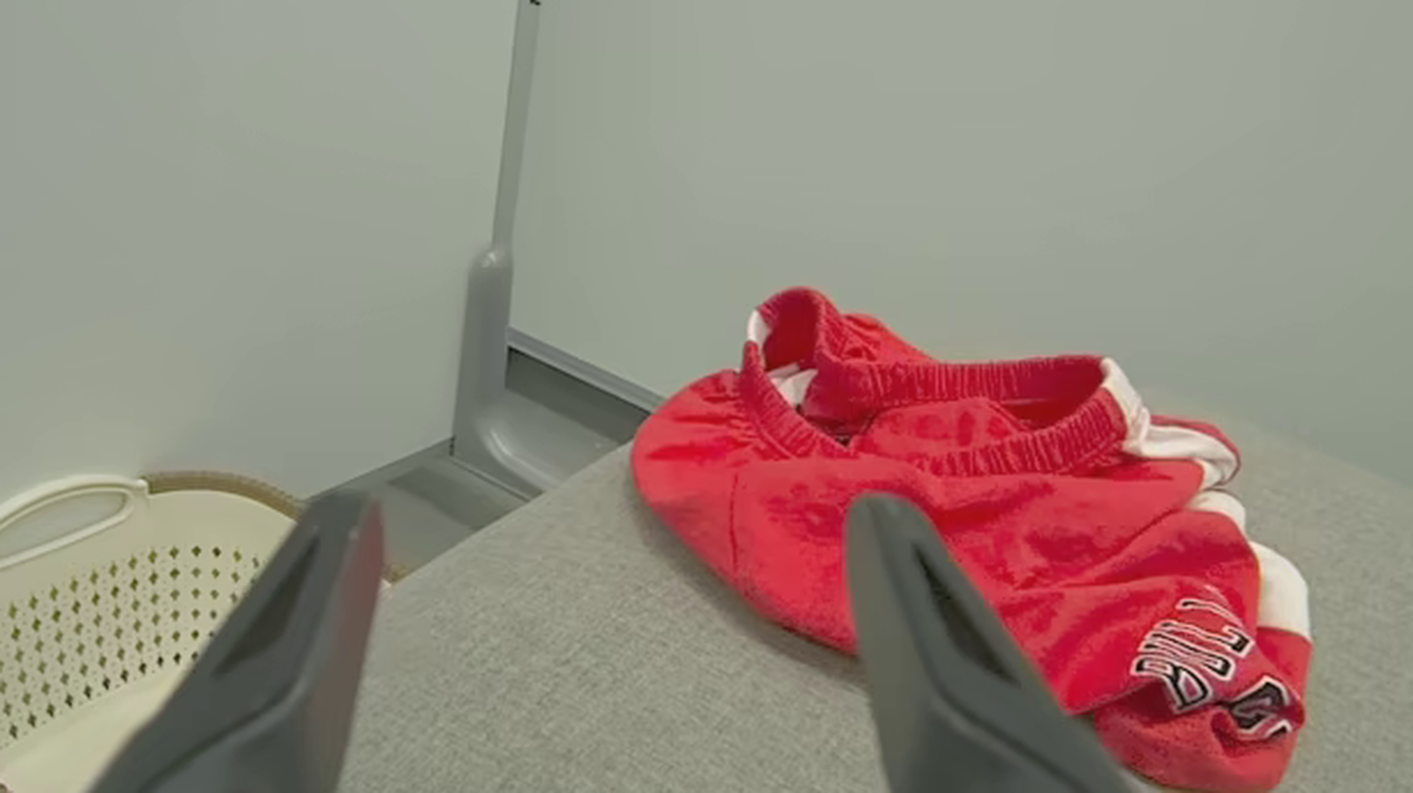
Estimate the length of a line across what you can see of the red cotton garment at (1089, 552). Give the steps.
Real size ≈ 21.9 cm
Opposite edges: (690, 386), (1307, 644)
Apparent size = √((1307 − 690)² + (644 − 386)²) = 669 px
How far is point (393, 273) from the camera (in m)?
0.794
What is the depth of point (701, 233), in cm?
99.5
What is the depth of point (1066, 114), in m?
0.794
